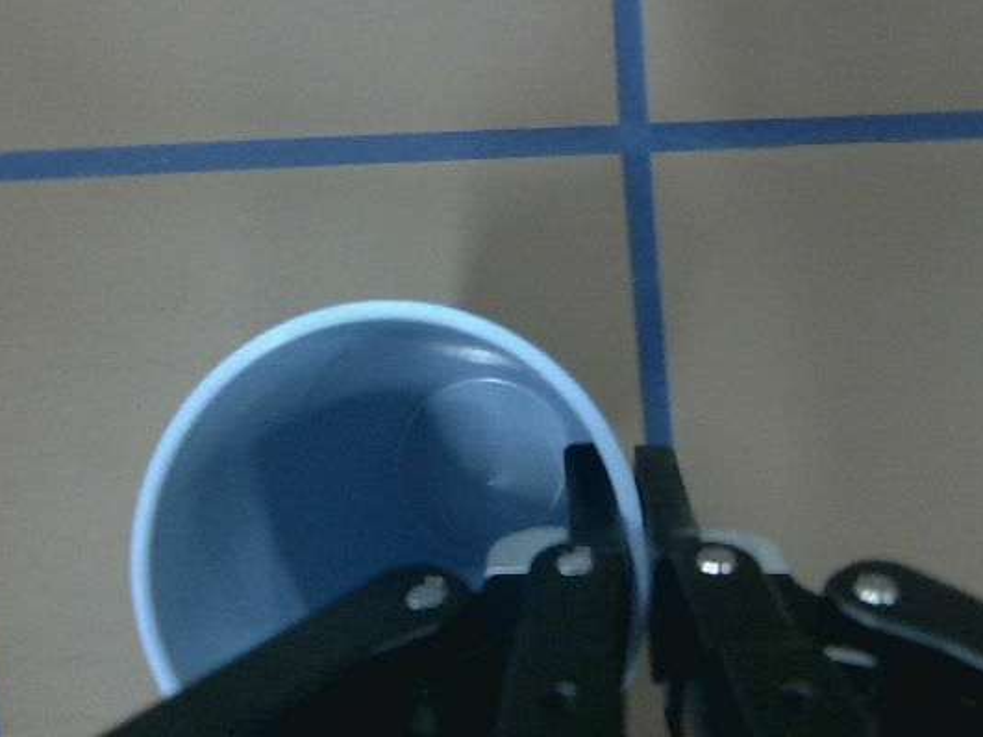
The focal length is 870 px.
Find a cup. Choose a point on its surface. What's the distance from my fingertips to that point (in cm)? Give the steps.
Where the fingertips would meet: pixel (623, 500), depth ~ 15.9 cm
Cup: pixel (380, 436), depth ~ 22.0 cm
Forward = object depth - fingertip depth = 22.0 - 15.9 = 6.1 cm
Right of the fingertips ~ -5.7 cm
Down from the fingertips ~ -0.2 cm
Distance = sqrt(forward**2 + right**2 + down**2) = sqrt(6.1**2 + (-5.7)**2 + (-0.2)**2) = 8.4 cm
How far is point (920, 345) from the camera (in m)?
0.297
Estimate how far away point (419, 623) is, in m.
0.107
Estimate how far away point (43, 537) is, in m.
0.290
